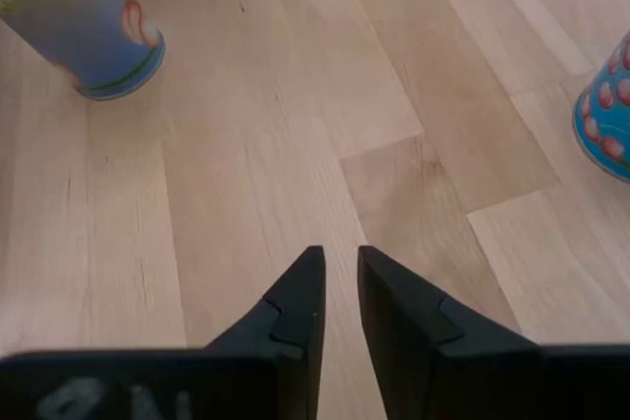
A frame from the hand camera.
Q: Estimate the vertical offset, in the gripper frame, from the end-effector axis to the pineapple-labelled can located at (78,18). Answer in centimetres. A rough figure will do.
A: Up by 7 centimetres.
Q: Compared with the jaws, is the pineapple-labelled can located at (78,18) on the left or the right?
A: Left.
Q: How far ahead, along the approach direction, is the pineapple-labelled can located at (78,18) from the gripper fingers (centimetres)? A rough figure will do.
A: 13 centimetres.
